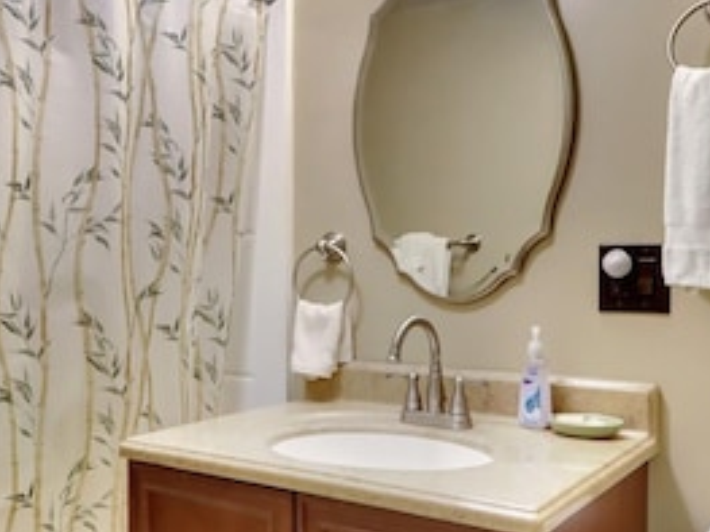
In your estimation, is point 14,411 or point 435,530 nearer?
point 435,530

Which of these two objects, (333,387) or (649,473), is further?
(333,387)

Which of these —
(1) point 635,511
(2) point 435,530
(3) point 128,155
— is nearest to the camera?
(2) point 435,530

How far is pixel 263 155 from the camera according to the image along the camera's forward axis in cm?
205

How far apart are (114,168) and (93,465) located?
62 cm

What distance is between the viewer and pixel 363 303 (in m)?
1.90

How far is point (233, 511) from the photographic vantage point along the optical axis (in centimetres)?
135

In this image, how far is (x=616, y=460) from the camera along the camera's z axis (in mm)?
1323

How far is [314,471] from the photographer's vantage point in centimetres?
125

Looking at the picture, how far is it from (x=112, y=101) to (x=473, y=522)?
114 cm

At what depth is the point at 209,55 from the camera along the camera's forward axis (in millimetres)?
1857

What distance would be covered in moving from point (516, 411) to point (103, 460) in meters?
0.86

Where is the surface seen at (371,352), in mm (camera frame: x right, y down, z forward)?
(39, 203, 1880)

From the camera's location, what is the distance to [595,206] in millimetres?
1572

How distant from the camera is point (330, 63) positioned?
195 cm

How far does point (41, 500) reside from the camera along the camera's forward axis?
161 cm

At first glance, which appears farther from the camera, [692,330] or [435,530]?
[692,330]

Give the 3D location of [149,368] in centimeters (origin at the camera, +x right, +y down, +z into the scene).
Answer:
(-44, 22, 171)

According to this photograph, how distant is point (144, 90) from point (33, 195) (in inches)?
12.9

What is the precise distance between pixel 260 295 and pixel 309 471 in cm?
85

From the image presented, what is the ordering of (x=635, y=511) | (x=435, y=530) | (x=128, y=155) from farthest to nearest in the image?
(x=128, y=155) → (x=635, y=511) → (x=435, y=530)

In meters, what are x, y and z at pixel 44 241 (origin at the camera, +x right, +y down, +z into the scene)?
(-0.62, -0.05, 1.61)

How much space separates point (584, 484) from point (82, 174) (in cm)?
113
